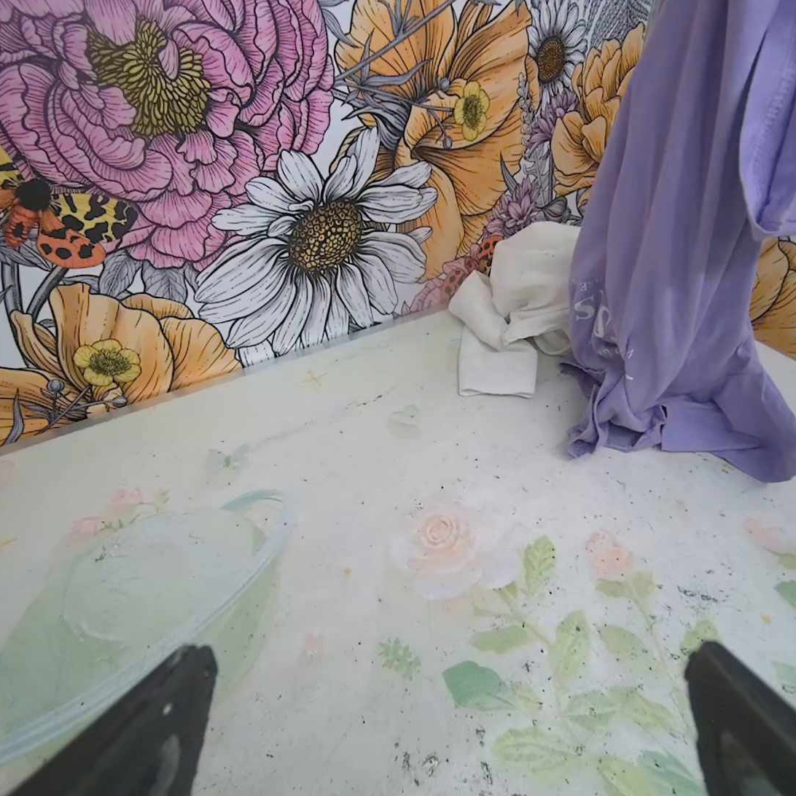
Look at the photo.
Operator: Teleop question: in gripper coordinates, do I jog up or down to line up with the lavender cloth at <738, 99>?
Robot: up
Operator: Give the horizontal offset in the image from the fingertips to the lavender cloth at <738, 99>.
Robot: right 19.1 centimeters
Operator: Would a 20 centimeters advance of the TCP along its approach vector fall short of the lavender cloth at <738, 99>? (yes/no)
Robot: yes
